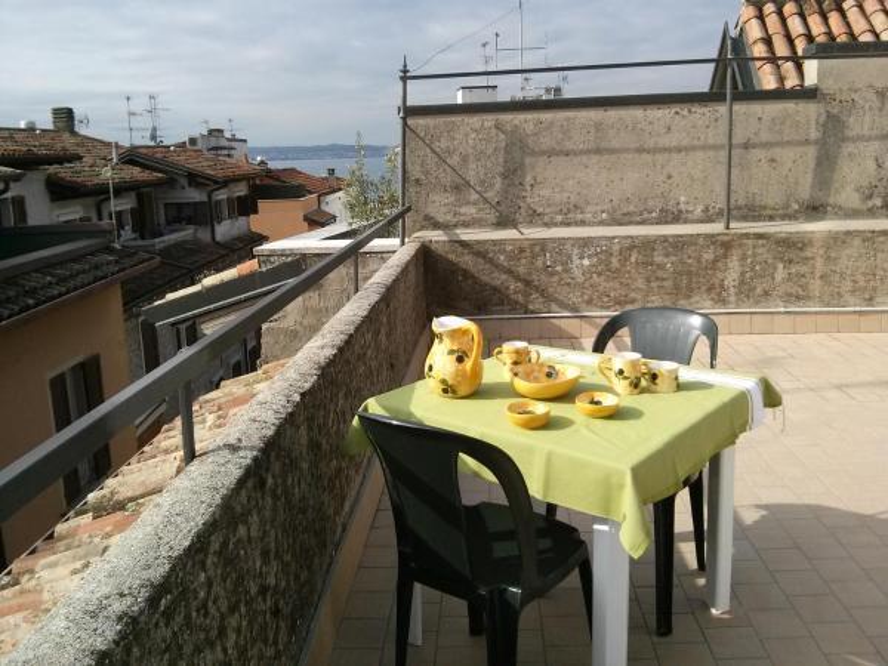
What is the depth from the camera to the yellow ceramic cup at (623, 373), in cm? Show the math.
Opposite edges: (597, 369), (643, 369)
Physical size across the view ≈ 14.7 cm
Size in pixels = 643 - 597 = 46 px
Focal length ≈ 840 px
Distance = focal length × physical size / size in pixels = 840 × 14.7 / 46 = 268.4 cm
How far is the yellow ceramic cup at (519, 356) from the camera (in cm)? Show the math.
Opposite edges: (502, 368), (537, 349)
Physical size across the view ≈ 13.8 cm
Size in pixels = √((537 - 502)² + (368 - 349)²) = 40 px
Distance = focal length × physical size / size in pixels = 840 × 13.8 / 40 = 289.8 cm
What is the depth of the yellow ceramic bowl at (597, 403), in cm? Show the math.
Opposite edges: (575, 404), (619, 404)
Physical size across the view ≈ 13.5 cm
Size in pixels = 619 - 575 = 44 px
Distance = focal length × physical size / size in pixels = 840 × 13.5 / 44 = 257.7 cm
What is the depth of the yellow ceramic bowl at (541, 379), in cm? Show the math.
Opposite edges: (511, 380), (577, 383)
Physical size across the view ≈ 21.7 cm
Size in pixels = √((577 - 511)² + (383 - 380)²) = 66 px
Distance = focal length × physical size / size in pixels = 840 × 21.7 / 66 = 276.2 cm
